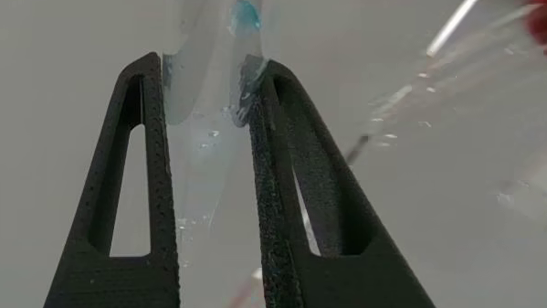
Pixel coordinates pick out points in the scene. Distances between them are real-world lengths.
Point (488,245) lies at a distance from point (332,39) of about 16.7cm.
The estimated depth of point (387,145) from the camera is 42.5cm.
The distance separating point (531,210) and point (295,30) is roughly 27.2cm.
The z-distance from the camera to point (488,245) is 41.7cm.
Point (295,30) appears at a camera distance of 43.2cm.
